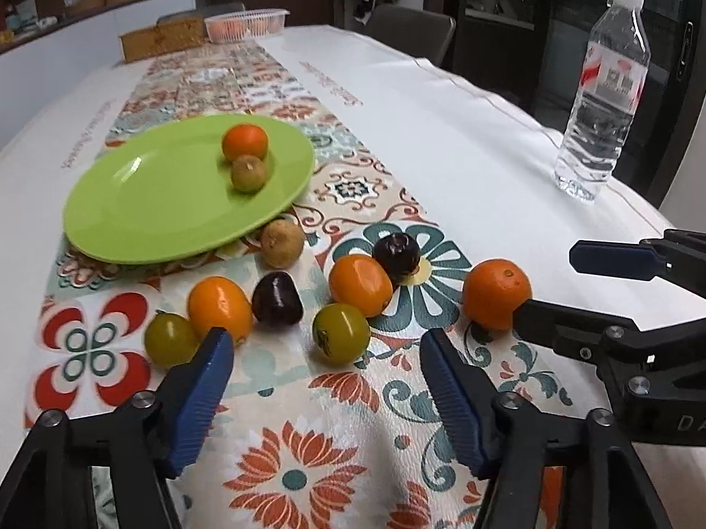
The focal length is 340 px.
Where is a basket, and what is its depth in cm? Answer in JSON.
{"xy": [254, 23], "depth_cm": 84.2}
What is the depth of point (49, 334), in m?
0.161
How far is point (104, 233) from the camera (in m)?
0.211
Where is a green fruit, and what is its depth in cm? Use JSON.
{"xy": [341, 332], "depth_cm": 14.9}
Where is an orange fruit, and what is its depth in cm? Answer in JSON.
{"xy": [496, 287], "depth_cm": 15.6}
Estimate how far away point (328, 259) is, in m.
0.212
